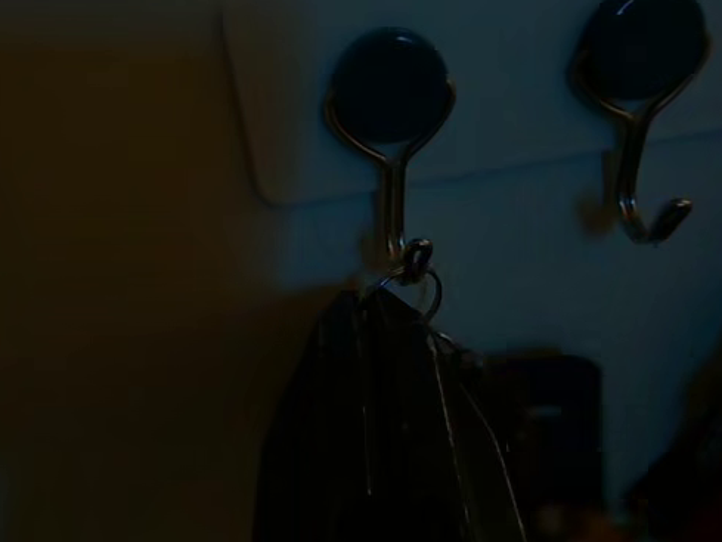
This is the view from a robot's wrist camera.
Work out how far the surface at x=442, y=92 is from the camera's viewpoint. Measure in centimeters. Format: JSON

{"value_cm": 10}

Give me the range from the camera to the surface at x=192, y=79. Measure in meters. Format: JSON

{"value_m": 0.09}

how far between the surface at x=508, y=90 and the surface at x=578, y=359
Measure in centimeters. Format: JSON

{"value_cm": 5}

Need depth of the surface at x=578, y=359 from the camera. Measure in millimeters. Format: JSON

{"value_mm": 122}

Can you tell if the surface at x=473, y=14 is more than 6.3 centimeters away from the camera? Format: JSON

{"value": true}

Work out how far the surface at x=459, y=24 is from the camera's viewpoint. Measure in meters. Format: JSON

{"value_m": 0.10}

